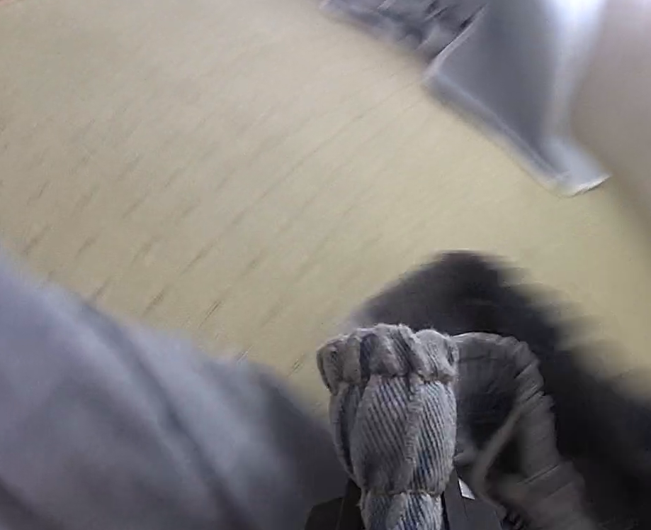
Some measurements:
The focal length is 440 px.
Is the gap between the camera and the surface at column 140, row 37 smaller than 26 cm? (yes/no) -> no
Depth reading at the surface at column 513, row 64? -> ~79.8 cm
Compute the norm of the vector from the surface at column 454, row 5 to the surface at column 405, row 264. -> ~75.9 cm
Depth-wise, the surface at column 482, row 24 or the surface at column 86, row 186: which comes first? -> the surface at column 86, row 186
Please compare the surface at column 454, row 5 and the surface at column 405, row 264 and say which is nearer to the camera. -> the surface at column 405, row 264
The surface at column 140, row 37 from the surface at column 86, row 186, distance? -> ~29.9 cm
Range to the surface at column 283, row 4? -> ~77.0 cm
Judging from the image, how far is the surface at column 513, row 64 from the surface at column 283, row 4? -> ~48.2 cm
